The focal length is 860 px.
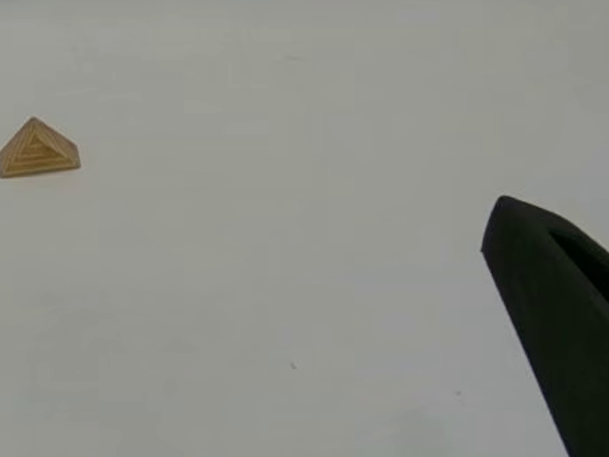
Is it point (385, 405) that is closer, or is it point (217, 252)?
point (385, 405)

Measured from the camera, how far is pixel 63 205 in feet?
1.513

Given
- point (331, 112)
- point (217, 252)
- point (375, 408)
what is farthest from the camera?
point (331, 112)

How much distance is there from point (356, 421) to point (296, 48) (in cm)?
32.8

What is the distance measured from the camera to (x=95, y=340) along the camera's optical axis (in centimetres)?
38.6

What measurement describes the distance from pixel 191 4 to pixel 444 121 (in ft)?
0.755

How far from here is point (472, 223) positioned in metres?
0.480

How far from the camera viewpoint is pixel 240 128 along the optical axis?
0.535m

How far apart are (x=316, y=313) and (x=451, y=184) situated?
0.434 ft

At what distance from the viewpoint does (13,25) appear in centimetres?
62.7

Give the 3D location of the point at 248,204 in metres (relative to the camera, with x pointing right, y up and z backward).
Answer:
(-0.032, 0.013, -0.477)

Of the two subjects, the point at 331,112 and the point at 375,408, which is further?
the point at 331,112

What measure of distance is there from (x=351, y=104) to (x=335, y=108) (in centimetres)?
1.1

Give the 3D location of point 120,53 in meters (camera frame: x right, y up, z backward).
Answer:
(-0.130, 0.124, -0.601)

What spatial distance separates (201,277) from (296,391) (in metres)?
0.082

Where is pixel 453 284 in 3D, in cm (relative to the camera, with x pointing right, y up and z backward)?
(6.9, -2.7, -44.0)

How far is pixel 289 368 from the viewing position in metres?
0.386

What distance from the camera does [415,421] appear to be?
0.370m

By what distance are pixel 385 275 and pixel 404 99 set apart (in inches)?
6.79

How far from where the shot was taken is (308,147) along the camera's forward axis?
0.524 meters

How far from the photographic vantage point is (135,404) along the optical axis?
36.0 cm

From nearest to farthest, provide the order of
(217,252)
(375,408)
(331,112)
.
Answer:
1. (375,408)
2. (217,252)
3. (331,112)
